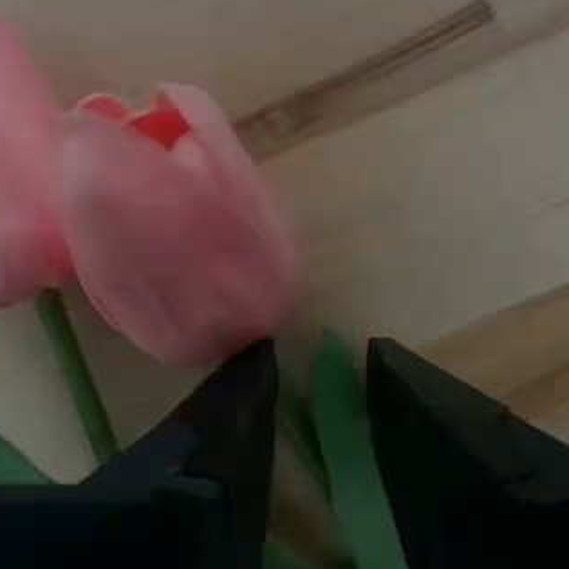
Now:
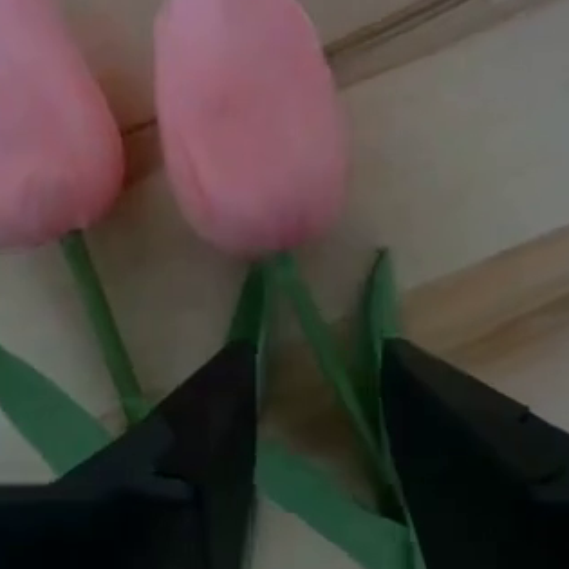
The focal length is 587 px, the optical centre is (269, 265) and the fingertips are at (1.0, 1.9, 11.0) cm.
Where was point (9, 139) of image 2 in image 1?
out of view
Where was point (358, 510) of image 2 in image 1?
out of view
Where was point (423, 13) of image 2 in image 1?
[427, 43]
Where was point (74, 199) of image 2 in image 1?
[42, 257]
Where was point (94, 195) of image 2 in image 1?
[64, 253]
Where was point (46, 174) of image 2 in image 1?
[8, 231]
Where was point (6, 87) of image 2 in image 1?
out of view
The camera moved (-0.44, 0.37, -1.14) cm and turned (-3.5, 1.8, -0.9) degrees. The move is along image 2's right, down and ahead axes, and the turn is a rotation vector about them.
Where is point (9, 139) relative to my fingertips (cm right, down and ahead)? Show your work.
Match in image 1: out of view, so can't triangulate
Estimated depth ≈ 9.3 cm
Right of the camera = (x - centre x) × depth / focal length = (9 - 269) × 9.3 / 587 = -4.1 cm
Down from the camera = (y - centre y) × depth / focal length = (139 - 265) × 9.3 / 587 = -2.0 cm
Offset = (right, down, depth) - fingertips = (-4.1, -2.0, 9.3) - (1.0, 1.9, 11.0) = (-5.1, -3.9, -1.7) cm
If I closed now, would that point be between the fingertips? no
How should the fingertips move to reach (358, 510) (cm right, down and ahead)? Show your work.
Match in image 1: out of view, so can't triangulate
Estimated depth ≈ 11.9 cm
Right of the camera = (x - centre x) × depth / focal length = (358 - 269) × 11.9 / 587 = 1.8 cm
Down from the camera = (y - centre y) × depth / focal length = (510 - 265) × 11.9 / 587 = 5.0 cm
Offset = (right, down, depth) - fingertips = (1.8, 5.0, 11.9) - (1.0, 1.9, 11.0) = (0.8, 3.1, 0.9) cm
If I closed now, would that point be between the fingertips? no
